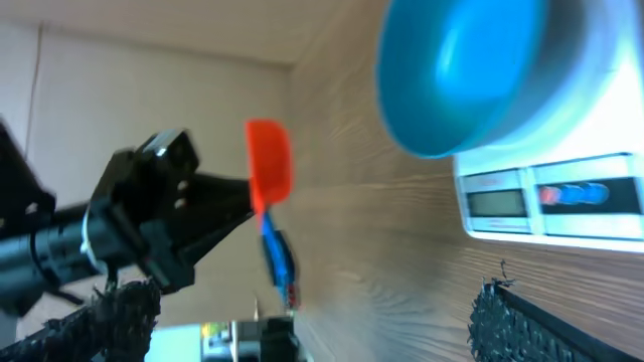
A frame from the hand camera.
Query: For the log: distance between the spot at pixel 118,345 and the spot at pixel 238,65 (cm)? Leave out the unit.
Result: 95.4
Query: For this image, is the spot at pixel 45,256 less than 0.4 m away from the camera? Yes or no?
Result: Yes
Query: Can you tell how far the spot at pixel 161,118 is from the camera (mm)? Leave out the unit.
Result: 851
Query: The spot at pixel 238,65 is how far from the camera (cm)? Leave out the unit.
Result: 94.0
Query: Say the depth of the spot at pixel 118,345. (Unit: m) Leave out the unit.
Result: 0.079
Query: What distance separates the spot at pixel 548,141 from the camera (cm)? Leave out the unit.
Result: 24.2
